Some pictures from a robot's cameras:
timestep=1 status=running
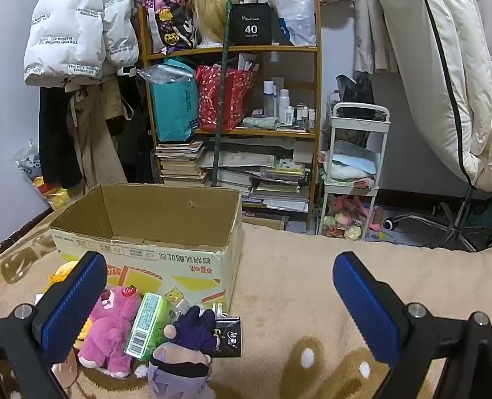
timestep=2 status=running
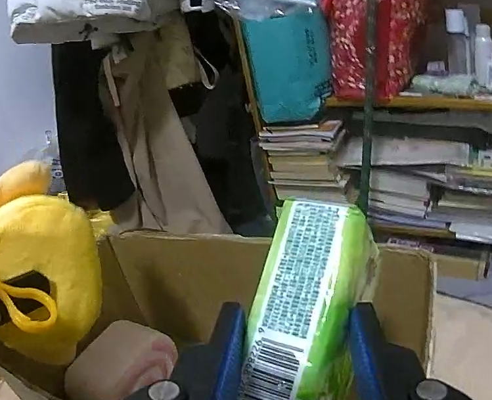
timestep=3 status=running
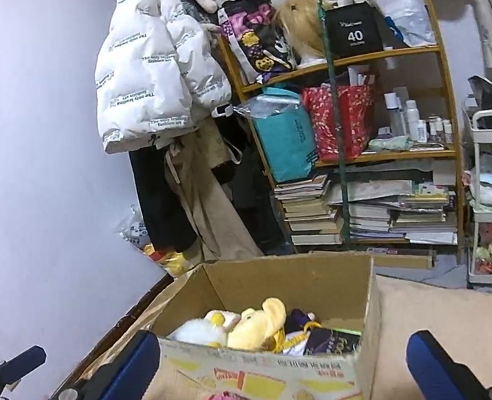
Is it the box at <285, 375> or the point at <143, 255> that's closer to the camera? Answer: Pretty sure it's the box at <285, 375>.
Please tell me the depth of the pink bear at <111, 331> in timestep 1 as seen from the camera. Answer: Somewhere near 23.3 centimetres.
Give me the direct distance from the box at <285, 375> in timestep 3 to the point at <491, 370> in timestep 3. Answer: That's roughly 23.4 centimetres.
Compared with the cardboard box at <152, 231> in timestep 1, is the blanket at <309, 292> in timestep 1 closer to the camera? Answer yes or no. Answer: Yes
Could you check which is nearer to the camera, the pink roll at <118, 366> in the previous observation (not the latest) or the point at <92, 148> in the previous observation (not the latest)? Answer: The pink roll at <118, 366> in the previous observation (not the latest), I think.
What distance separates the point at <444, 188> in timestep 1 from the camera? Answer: It's about 117.8 centimetres away.
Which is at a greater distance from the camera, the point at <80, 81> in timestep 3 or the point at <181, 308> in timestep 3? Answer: Looks like the point at <80, 81> in timestep 3.
